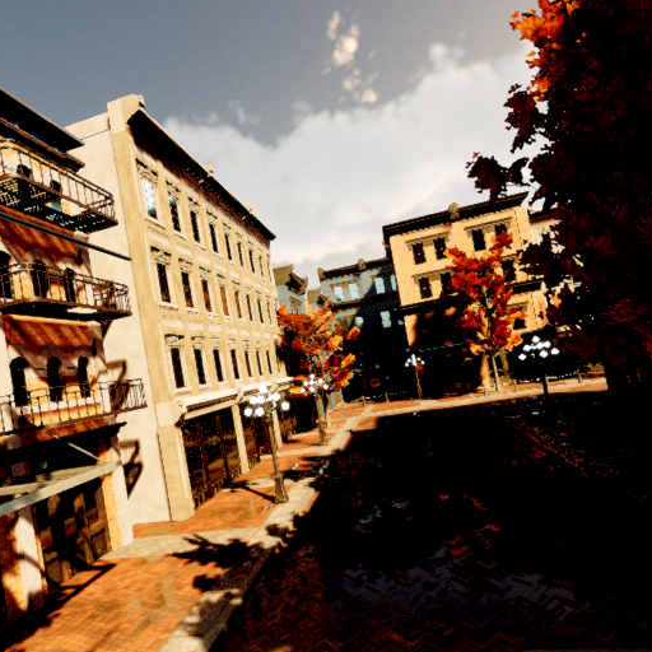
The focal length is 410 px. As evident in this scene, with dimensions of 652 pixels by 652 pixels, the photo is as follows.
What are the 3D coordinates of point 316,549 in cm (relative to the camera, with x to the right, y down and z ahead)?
(-22, 517, 904)

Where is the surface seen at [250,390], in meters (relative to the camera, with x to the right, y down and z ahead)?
(-3.60, 3.10, 19.03)

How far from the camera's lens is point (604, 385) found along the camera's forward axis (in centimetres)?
2579

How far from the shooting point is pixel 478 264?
95.8 feet

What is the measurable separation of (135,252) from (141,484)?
24.8 ft

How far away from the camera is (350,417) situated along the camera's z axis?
30841 mm

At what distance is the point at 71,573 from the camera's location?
9.29m

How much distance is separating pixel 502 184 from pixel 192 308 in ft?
37.1

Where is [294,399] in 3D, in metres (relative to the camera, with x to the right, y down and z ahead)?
(-2.15, 5.08, 27.54)

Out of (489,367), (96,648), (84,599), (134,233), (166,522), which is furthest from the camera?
(489,367)

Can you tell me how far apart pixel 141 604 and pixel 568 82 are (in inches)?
474

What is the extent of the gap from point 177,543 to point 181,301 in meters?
8.13

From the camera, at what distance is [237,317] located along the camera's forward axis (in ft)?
65.1

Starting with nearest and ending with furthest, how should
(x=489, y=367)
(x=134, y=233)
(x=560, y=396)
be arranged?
(x=134, y=233), (x=560, y=396), (x=489, y=367)

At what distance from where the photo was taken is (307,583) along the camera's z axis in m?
7.59

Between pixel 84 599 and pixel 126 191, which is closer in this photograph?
pixel 84 599

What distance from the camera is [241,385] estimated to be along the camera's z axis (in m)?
19.1

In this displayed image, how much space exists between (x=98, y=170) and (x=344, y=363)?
1642 centimetres

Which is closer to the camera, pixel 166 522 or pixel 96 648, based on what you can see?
pixel 96 648

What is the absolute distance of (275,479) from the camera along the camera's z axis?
40.8 ft

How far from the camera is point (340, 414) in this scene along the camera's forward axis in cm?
3348

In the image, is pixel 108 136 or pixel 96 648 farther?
pixel 108 136

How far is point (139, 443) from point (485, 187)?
40.9 ft
